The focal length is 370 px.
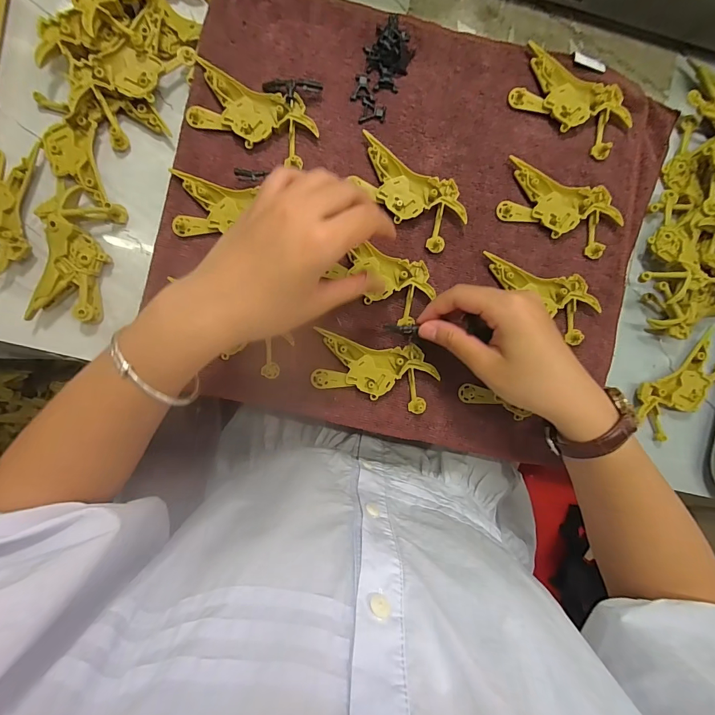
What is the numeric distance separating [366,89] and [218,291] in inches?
8.91

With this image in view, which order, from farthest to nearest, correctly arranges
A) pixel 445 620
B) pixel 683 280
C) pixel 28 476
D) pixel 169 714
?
1. pixel 683 280
2. pixel 28 476
3. pixel 445 620
4. pixel 169 714

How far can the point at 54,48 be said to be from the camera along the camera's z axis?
0.895 feet

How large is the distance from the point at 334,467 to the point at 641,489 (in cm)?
22.5

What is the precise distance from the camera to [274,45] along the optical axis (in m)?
0.30

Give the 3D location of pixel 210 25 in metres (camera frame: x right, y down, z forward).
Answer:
(-0.115, -0.259, 0.288)

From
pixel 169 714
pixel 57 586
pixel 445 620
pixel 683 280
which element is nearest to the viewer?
pixel 169 714

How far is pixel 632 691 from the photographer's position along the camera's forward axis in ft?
0.69

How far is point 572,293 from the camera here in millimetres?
309

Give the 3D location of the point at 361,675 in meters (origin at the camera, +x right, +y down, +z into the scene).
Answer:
(0.002, 0.141, 0.163)

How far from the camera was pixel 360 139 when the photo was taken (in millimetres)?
304

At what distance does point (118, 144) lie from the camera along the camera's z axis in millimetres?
292

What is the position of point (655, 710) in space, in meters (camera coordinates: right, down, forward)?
(0.158, 0.187, 0.195)

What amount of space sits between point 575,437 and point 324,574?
0.564ft

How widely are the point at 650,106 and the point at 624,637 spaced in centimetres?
40.4

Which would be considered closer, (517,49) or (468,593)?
(468,593)

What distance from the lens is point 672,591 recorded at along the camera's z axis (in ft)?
0.85

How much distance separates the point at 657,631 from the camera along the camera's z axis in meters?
0.22

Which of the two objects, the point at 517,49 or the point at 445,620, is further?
the point at 517,49

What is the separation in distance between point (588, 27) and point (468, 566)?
0.44 meters

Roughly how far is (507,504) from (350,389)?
0.853ft

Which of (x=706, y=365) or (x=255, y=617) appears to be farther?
(x=706, y=365)

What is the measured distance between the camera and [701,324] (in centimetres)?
33.1
